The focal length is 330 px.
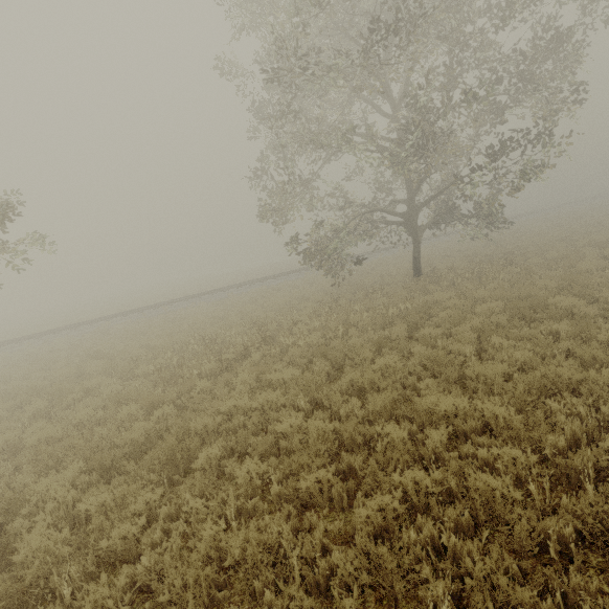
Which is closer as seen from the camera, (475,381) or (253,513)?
(253,513)

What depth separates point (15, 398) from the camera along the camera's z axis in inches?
461

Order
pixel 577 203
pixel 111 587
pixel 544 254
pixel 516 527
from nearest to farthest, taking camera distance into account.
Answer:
pixel 516 527
pixel 111 587
pixel 544 254
pixel 577 203

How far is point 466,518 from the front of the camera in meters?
4.02

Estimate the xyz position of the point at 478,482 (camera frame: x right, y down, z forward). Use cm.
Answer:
(200, 205, 380)

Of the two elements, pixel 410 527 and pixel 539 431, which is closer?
pixel 410 527

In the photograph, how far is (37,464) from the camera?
6.51 m

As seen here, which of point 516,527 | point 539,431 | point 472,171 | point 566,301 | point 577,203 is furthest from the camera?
point 577,203

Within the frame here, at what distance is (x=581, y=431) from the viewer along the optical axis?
4.64m

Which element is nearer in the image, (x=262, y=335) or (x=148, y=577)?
(x=148, y=577)

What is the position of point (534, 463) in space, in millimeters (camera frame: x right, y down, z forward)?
(3138, 2167, 4508)

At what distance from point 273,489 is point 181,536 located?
1396 mm

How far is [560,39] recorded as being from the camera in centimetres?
1197

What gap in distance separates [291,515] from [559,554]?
304 centimetres

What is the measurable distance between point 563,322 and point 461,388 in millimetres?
4033

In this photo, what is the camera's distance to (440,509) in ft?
12.5

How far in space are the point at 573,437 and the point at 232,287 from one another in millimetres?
25492

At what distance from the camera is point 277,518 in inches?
172

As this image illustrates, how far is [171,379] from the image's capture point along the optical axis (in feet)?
33.5

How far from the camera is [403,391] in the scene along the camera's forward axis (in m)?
6.91

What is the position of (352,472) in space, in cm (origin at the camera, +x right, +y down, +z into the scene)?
(74, 259, 514)

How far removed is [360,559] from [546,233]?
26.5 m
